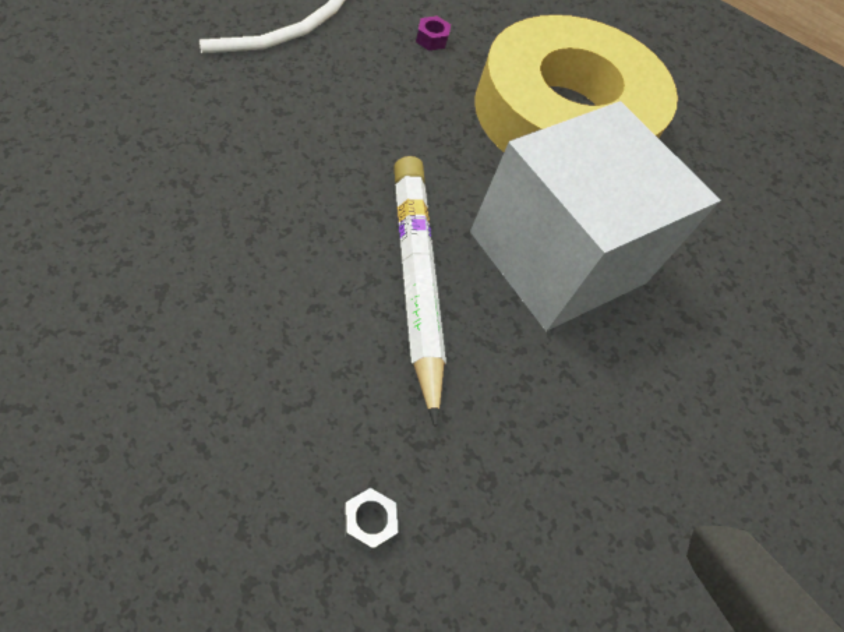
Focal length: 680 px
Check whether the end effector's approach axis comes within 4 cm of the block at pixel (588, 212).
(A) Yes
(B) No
(B)
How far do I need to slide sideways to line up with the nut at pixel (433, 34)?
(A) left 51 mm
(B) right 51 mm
(B)
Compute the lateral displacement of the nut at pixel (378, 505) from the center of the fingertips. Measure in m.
Right 0.017 m
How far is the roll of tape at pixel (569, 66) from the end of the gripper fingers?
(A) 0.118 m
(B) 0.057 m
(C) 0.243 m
(C)
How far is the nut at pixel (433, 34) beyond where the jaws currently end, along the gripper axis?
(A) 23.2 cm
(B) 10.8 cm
(A)
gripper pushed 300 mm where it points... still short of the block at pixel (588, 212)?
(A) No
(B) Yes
(A)
